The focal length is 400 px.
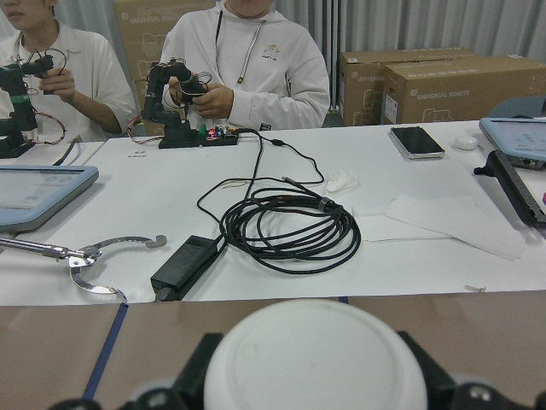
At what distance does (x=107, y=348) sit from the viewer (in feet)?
1.271

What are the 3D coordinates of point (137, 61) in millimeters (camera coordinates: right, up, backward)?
(-895, 934, -2592)

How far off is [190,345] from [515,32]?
11.433ft

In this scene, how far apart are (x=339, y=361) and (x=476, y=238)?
1.905ft

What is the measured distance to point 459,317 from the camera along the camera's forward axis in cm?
39.4

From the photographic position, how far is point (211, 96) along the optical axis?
1.118 meters

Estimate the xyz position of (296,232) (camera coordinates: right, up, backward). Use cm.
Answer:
(3.4, -4.3, -61.5)

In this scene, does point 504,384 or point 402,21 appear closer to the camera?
point 504,384

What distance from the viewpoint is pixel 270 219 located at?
686mm

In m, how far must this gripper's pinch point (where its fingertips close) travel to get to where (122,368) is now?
0.274

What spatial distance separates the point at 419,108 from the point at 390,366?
97.93 inches

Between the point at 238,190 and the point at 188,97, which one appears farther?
the point at 188,97

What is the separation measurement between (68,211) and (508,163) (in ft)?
2.729

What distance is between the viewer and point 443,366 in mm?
350

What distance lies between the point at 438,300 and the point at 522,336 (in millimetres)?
79

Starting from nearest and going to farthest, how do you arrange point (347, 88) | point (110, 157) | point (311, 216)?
point (311, 216) < point (110, 157) < point (347, 88)

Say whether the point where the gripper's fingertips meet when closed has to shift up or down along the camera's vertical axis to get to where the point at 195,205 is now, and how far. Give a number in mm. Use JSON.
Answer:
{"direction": "up", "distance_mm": 57}

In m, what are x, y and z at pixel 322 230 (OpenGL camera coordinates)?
(0.074, -0.039, -0.614)

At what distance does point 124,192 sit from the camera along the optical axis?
0.809 meters

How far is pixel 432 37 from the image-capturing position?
2.968 metres

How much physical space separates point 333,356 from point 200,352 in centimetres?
4.8

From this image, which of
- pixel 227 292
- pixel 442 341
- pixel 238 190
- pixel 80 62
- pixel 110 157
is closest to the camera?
pixel 442 341

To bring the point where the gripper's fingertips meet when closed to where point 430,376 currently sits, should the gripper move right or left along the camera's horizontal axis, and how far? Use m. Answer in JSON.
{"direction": "right", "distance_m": 0.034}

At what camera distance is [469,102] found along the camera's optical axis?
2.398m

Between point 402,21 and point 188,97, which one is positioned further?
point 402,21

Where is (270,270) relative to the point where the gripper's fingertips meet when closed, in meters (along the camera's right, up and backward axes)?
(-0.019, -0.038, -0.424)

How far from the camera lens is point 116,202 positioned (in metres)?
0.777
